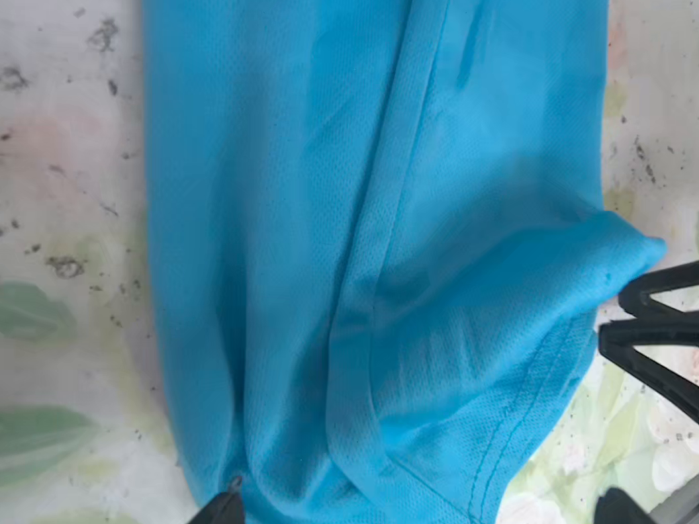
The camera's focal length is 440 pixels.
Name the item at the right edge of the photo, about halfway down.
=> a black gripper jaw
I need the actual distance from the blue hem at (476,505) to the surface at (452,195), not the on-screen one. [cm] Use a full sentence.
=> The Euclidean distance from the blue hem at (476,505) to the surface at (452,195) measures 12 cm.
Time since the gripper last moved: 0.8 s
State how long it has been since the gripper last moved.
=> 0.8 s
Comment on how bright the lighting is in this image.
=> The scene is brightly and fairly evenly lit, with only soft shadows.
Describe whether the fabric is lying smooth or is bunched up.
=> bunched and wrinkled
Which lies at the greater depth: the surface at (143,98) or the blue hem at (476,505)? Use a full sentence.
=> Comparing the surface at (143,98) with the blue hem at (476,505), the object at greater depth is the blue hem at (476,505).
